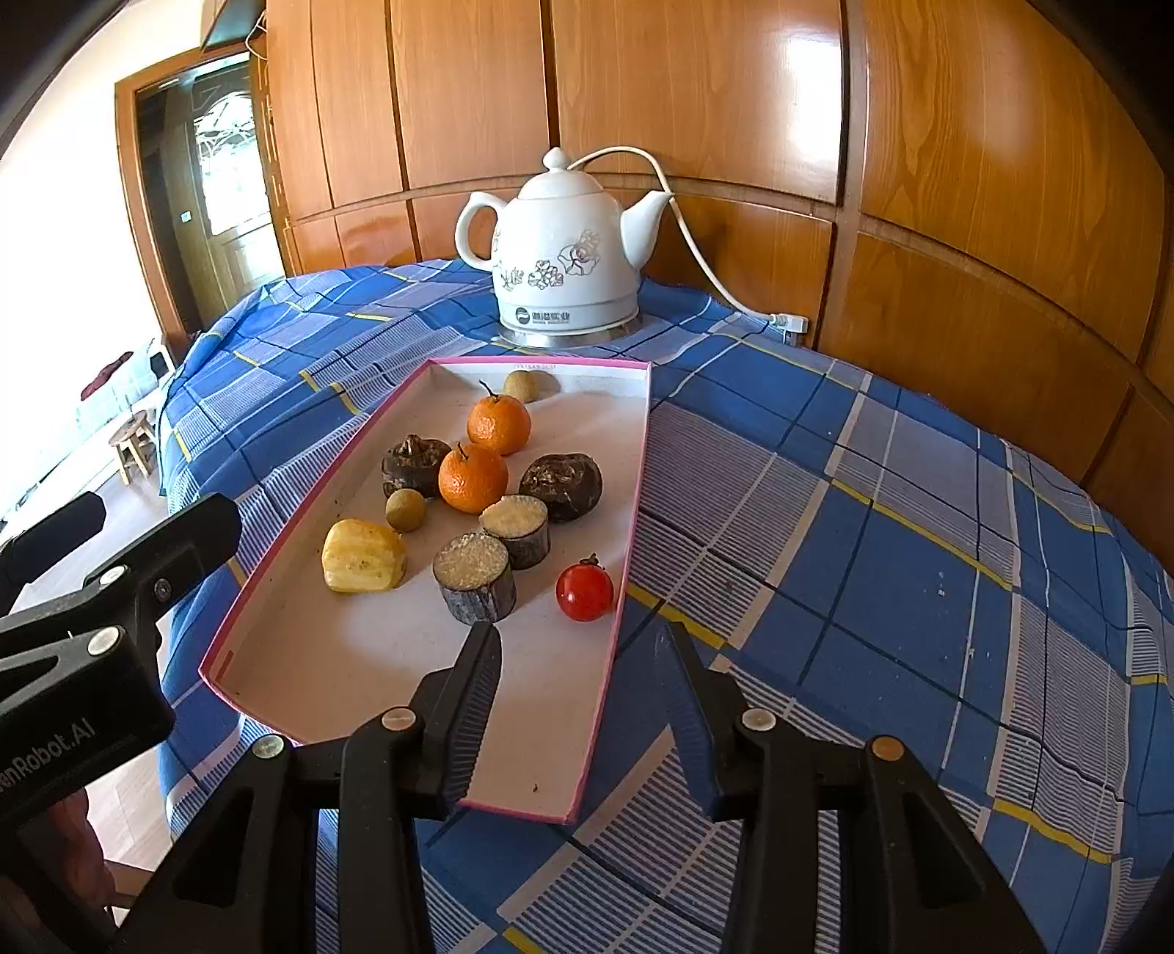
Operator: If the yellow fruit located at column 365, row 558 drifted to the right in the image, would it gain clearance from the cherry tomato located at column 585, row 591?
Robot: no
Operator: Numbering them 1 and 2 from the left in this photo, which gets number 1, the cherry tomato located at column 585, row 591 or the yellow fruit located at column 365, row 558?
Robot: the yellow fruit
